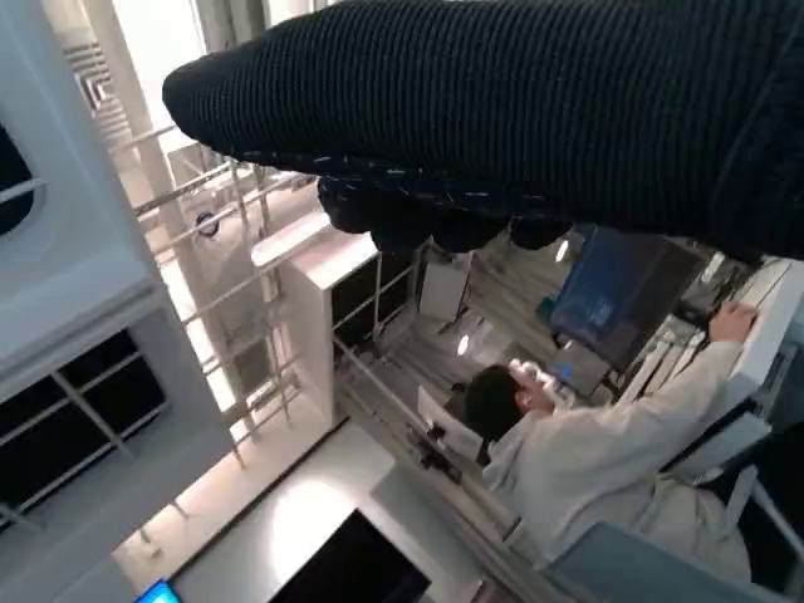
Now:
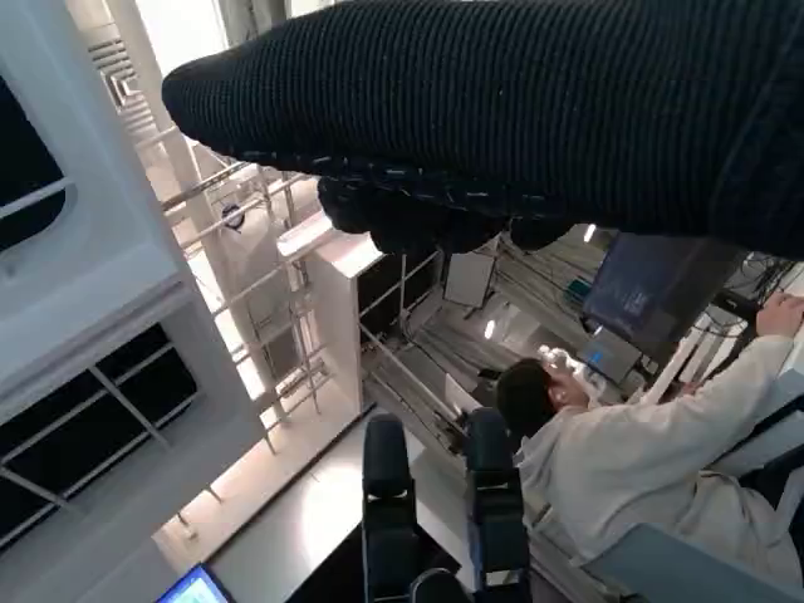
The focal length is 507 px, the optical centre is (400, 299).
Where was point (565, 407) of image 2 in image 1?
[531, 411]
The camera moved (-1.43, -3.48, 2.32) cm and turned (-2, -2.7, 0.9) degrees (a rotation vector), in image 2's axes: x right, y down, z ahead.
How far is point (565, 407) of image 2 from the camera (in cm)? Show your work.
In image 1: (531, 411)
Lens distortion: small
With the camera's turn undone = (531, 411) rotated by (2, 2.7, -0.9) degrees = (557, 392)
Parallax in y = 392 - 407 = -15 px
Pixels from centre = 392 - 299 = 93 px
Depth = (focal length × move down - pixels from centre × move ahead) / parallax = (507 × (-3.48) - 93 × 2.32) / (-15) = (-1764.36 - 215.76) / (-15) = -1980.12 / (-15) = 132.0 cm
